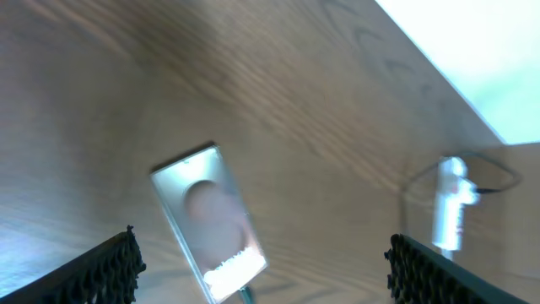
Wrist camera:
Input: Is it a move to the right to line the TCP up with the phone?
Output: no
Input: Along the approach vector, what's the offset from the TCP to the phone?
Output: about 16.9 cm
